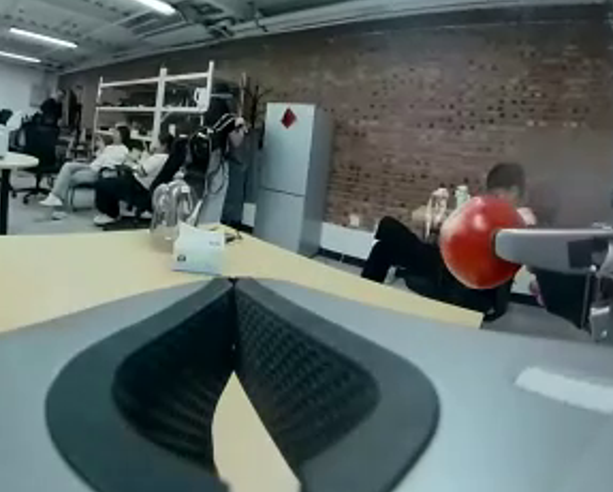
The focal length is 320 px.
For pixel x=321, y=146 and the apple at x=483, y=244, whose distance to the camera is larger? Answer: pixel x=321, y=146
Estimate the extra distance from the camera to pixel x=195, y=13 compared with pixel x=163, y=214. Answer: 2.08 metres
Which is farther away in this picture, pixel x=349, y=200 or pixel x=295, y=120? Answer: pixel x=349, y=200
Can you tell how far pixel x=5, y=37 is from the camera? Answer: 2.88 metres
